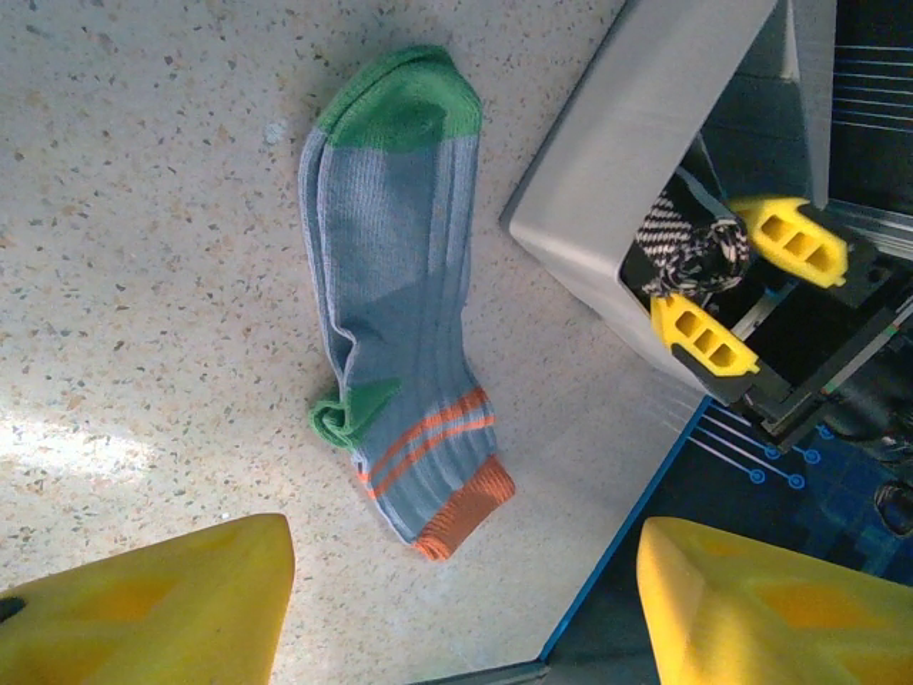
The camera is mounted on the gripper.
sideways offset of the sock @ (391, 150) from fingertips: 3.1 cm left
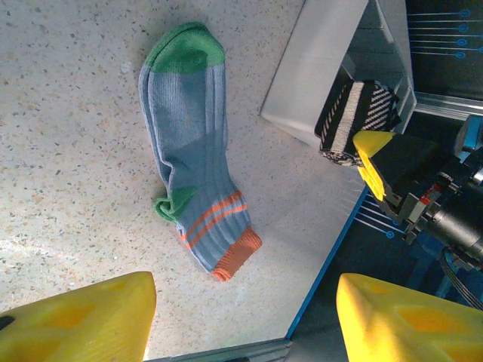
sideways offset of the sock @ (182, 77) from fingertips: 5.5 cm left
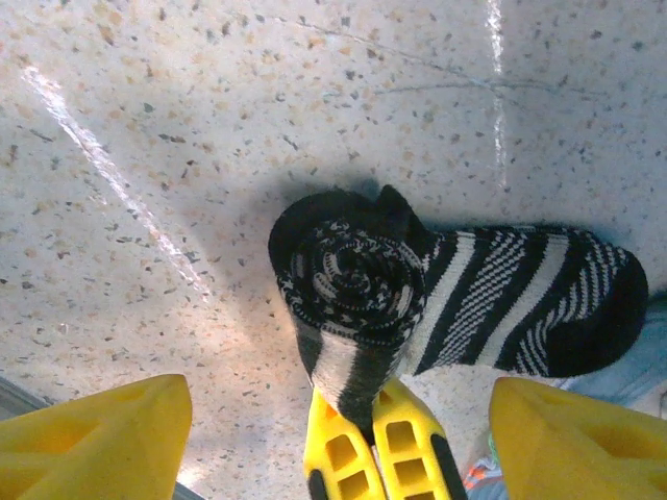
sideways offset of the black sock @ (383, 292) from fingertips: 1.3 cm right
